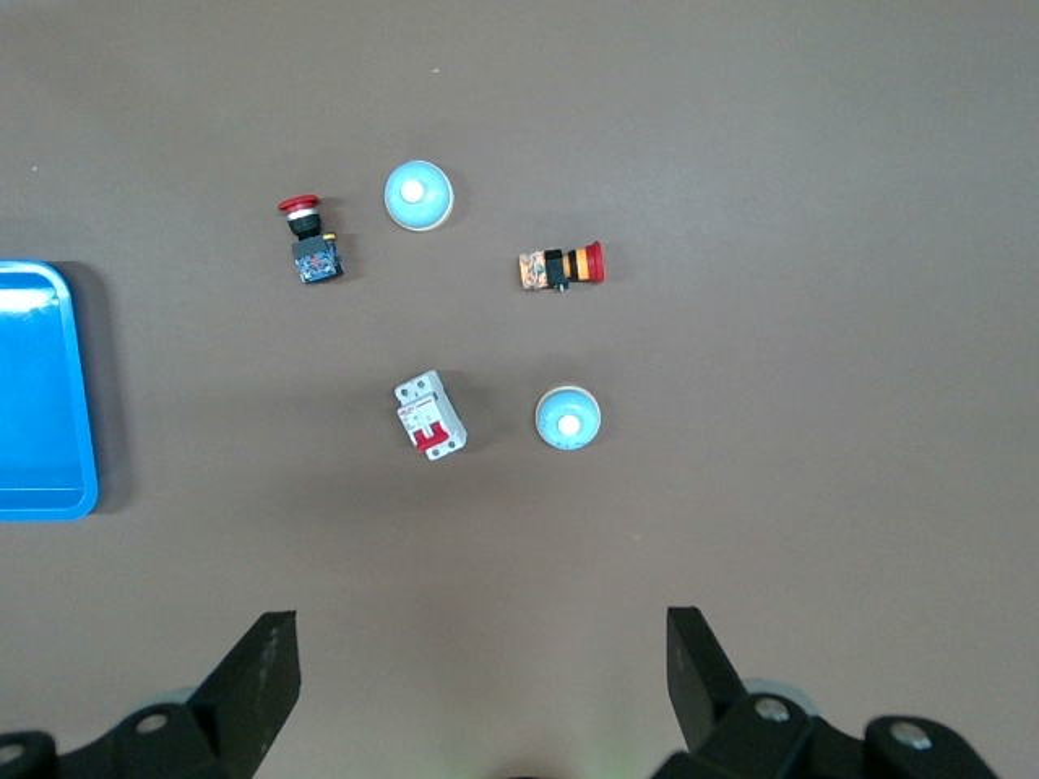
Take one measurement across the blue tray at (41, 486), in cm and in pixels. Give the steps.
Real size ≈ 26.5 cm
Opposite edges: (49, 263), (49, 521)
Size in pixels = 521 − 263 = 258 px
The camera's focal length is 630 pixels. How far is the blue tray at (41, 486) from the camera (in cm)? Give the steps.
Depth = focal length × real size ÷ size in pixels = 630 × 26.5 ÷ 258 = 64.7 cm
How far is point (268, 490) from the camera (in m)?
0.658
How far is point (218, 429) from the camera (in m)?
0.649
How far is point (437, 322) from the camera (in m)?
0.619
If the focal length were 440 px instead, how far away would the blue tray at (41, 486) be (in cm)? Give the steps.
Depth = focal length × real size ÷ size in pixels = 440 × 26.5 ÷ 258 = 45.2 cm
